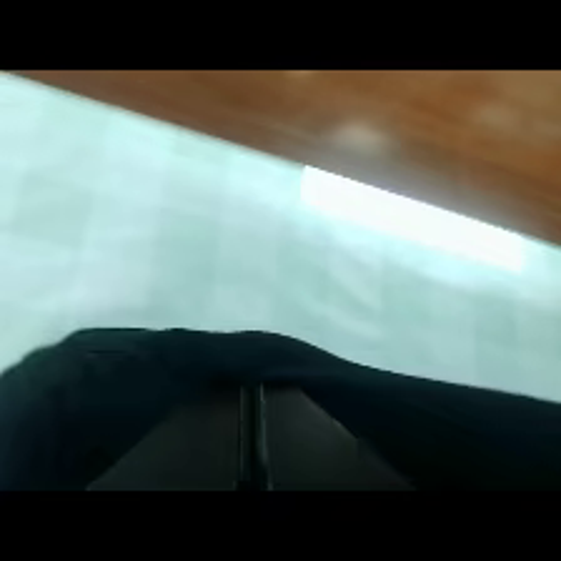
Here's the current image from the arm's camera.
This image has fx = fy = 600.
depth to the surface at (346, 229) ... 41.4 cm
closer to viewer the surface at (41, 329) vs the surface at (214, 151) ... The surface at (41, 329)
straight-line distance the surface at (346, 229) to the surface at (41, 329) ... 21.0 cm
